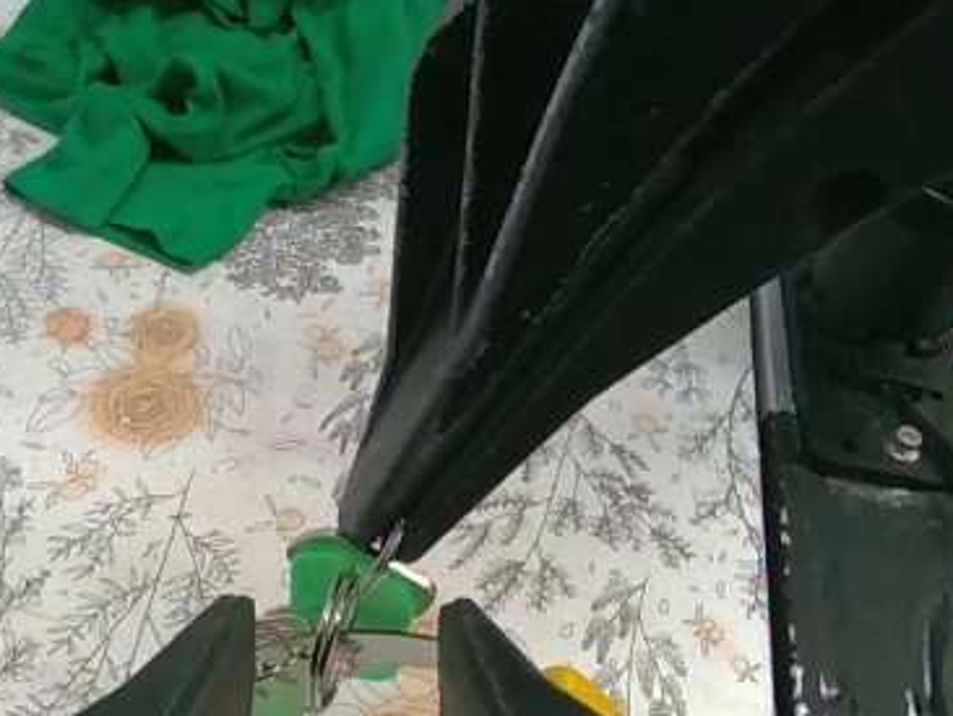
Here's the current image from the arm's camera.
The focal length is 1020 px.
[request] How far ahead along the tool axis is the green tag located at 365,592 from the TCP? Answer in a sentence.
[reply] In the pointing direction, the distance still to close between the jaws and the green tag located at 365,592 is 0.007m.
